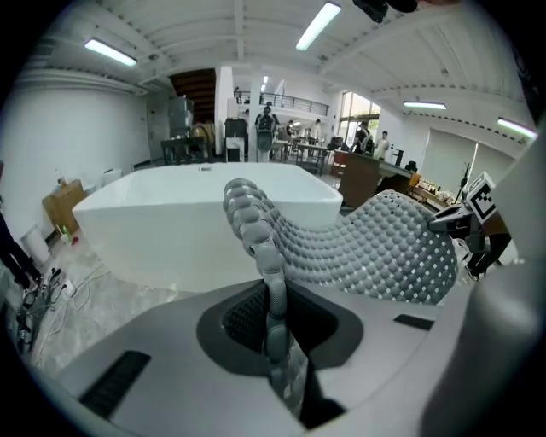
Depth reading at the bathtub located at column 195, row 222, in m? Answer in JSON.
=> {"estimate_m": 0.39}
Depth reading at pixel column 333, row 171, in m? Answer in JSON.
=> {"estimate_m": 3.72}
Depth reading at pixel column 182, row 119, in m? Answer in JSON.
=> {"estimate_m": 2.27}
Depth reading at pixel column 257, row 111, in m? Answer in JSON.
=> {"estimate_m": 2.40}
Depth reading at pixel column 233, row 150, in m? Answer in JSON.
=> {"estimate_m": 2.44}
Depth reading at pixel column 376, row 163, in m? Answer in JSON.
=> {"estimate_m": 0.95}
